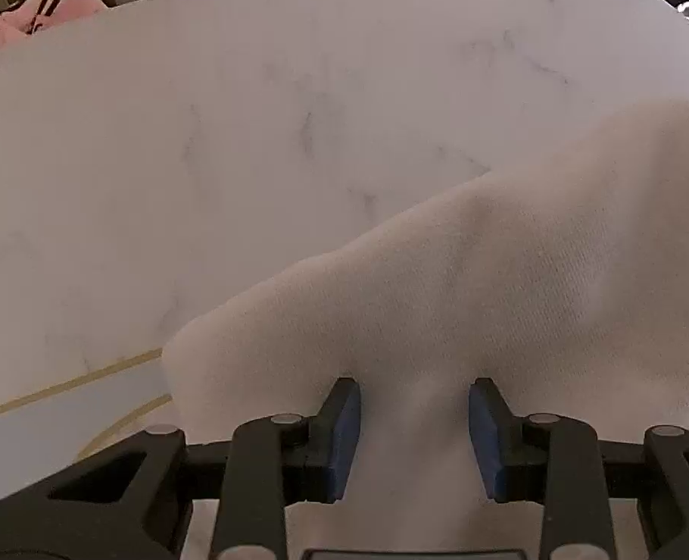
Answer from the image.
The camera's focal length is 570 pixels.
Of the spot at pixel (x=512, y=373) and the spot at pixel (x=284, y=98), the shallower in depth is the spot at pixel (x=512, y=373).
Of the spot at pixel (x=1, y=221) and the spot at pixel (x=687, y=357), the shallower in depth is the spot at pixel (x=687, y=357).
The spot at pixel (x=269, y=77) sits 282 mm from the camera.
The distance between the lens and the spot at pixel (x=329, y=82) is 279 mm.
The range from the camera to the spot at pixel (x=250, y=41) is 300 mm.
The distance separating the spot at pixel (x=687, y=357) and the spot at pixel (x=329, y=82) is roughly 215 mm.
